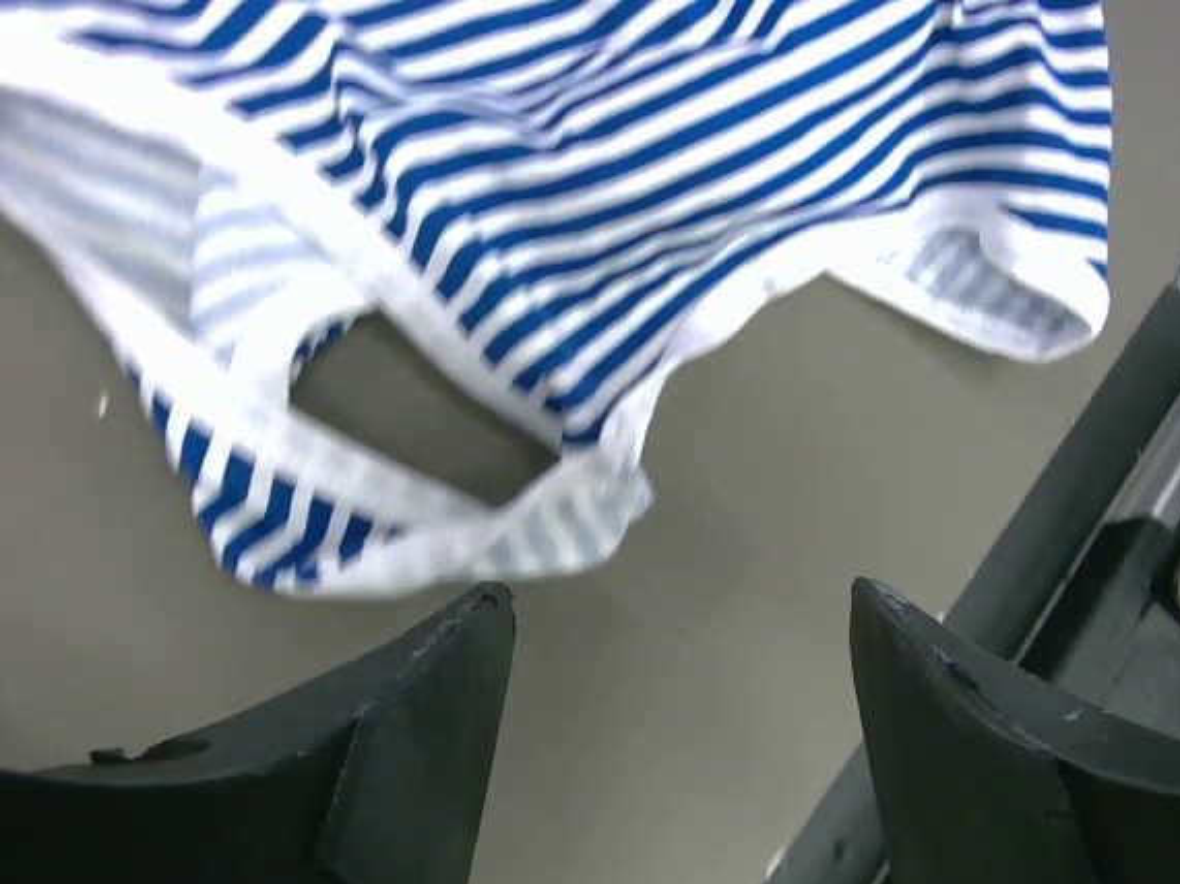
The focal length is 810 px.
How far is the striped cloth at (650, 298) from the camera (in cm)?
19.0
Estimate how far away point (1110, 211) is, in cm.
27.1
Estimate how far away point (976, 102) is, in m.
0.21
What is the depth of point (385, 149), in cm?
17.1
